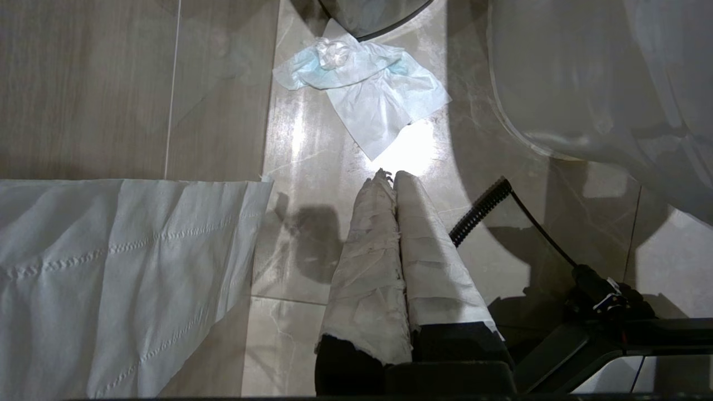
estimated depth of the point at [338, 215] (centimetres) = 59.0
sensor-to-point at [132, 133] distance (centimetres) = 27.2
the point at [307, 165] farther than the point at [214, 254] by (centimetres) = 38.5
